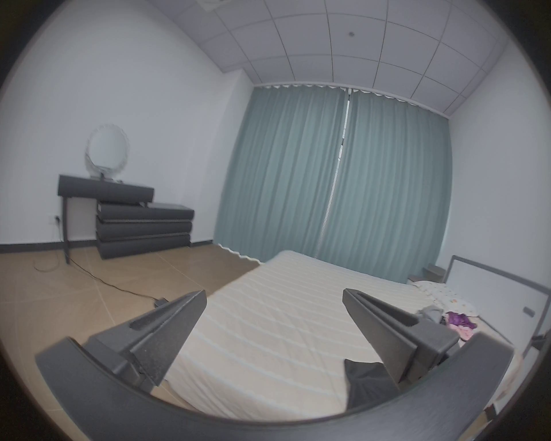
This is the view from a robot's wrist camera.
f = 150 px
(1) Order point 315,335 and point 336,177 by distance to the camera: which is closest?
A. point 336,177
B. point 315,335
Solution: B.
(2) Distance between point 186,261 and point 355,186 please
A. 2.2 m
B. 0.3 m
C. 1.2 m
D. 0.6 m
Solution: A.
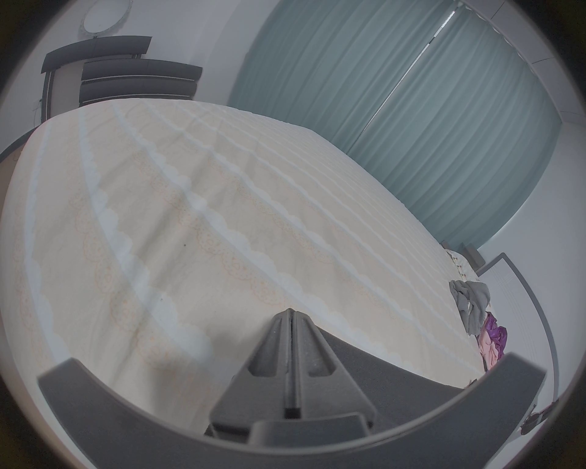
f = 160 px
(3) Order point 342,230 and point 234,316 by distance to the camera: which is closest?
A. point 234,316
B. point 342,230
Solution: A.
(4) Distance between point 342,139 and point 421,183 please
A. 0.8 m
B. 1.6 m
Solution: A.
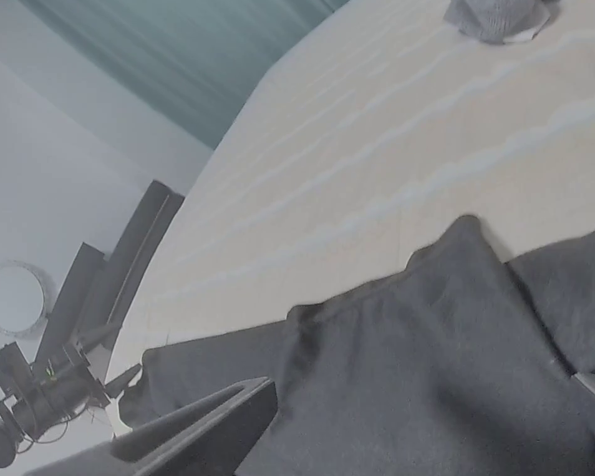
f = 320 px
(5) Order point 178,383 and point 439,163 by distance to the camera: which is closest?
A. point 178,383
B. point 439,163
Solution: B.
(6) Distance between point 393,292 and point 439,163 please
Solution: 0.1 m.
